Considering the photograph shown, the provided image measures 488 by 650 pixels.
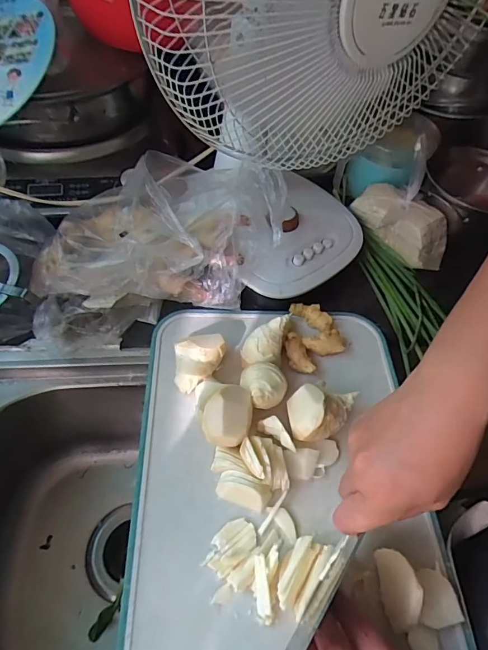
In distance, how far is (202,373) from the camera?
17.13 inches

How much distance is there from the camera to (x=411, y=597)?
0.32 meters

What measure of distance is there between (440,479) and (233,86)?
360 mm

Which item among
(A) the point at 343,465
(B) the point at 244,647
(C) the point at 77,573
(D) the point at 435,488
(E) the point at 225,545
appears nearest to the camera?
(D) the point at 435,488

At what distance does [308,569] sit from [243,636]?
0.07 metres

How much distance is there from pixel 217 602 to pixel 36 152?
0.54 metres

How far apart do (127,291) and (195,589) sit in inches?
12.00

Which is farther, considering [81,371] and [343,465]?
[81,371]

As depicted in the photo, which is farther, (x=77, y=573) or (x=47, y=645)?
(x=77, y=573)

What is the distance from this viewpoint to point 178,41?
0.35 m

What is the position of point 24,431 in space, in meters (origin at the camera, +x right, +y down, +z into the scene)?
(-0.287, 0.140, 0.552)

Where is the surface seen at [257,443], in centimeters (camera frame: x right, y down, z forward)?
(1.3, 10.9, 38.6)

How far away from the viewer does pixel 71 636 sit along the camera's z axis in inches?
18.12

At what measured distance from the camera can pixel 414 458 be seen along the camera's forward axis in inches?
10.54

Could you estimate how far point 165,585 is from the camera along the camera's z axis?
0.34 m

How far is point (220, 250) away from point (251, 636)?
1.177ft

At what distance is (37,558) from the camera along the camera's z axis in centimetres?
50.3

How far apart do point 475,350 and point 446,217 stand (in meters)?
0.36

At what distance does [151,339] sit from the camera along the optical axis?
48.7 cm

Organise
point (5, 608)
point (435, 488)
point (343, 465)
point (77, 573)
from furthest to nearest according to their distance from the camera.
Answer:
point (77, 573) > point (5, 608) > point (343, 465) > point (435, 488)

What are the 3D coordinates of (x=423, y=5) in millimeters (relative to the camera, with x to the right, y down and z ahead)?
(124, -221, 291)

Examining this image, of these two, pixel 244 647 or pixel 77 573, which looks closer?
pixel 244 647

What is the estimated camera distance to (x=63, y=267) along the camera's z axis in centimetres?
45.9
